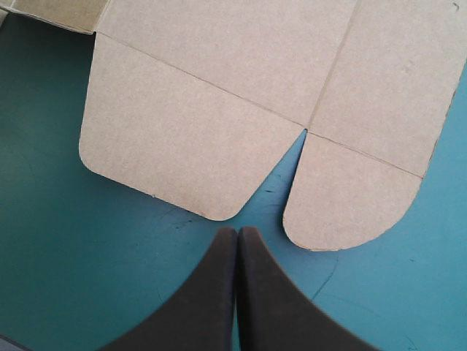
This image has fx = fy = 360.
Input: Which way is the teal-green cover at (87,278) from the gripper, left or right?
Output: left
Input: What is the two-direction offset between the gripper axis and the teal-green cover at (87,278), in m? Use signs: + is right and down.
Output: (-0.115, 0.114)
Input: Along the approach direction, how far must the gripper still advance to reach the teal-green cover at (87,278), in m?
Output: 0.129
